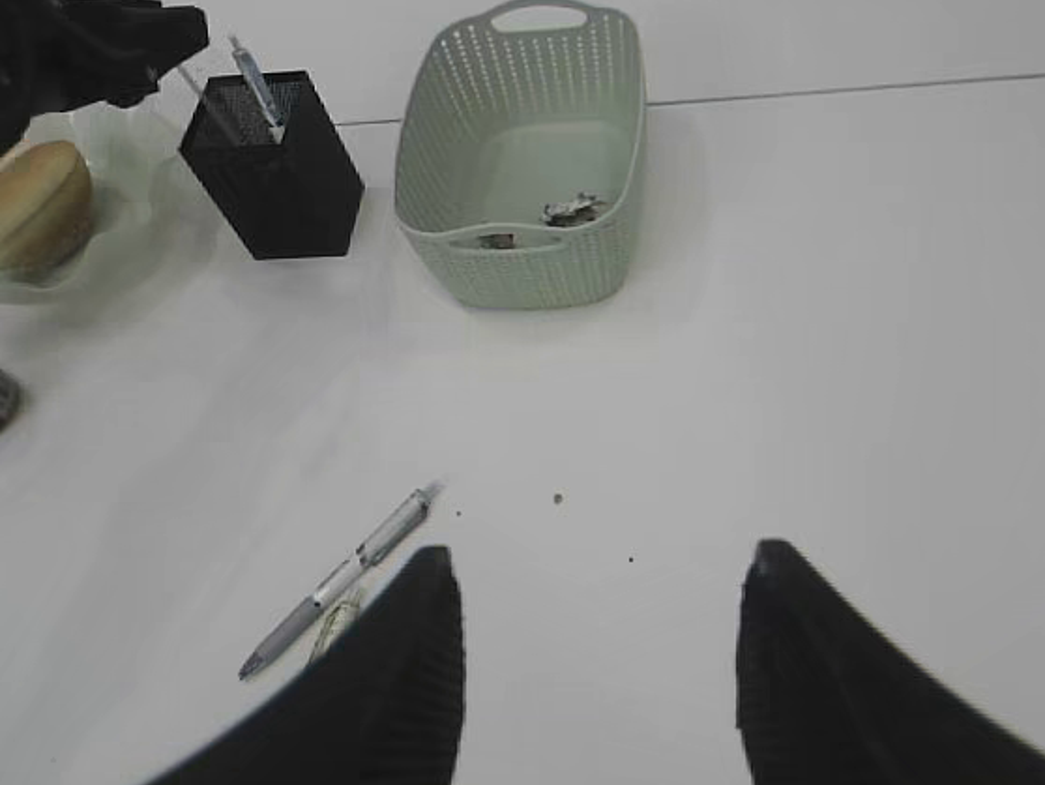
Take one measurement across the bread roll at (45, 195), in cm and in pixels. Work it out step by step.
Physical size ~ 9.6 cm
Edge pixels: (45, 145), (45, 274)
Size in the image = 274 - 145 = 129 px
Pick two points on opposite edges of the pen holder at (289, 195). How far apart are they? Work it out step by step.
Physical size ~ 9.6 cm
Edge pixels: (213, 200), (338, 135)
Size in the image = sqrt((338 - 213)**2 + (200 - 135)**2) = 141 px
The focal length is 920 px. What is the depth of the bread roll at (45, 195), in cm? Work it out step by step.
Distance = focal length * physical size / size in the image = 920 * 9.6 / 129 = 68.5 cm
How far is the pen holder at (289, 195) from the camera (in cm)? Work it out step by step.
Distance = focal length * physical size / size in the image = 920 * 9.6 / 141 = 62.6 cm
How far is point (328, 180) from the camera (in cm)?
64.7
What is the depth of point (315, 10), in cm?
84.4
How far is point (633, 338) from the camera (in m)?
0.60
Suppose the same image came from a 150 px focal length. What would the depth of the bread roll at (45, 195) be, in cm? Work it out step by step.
Distance = focal length * physical size / size in the image = 150 * 9.6 / 129 = 11.2 cm
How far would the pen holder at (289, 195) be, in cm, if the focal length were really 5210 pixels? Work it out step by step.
Distance = focal length * physical size / size in the image = 5210 * 9.6 / 141 = 354.7 cm
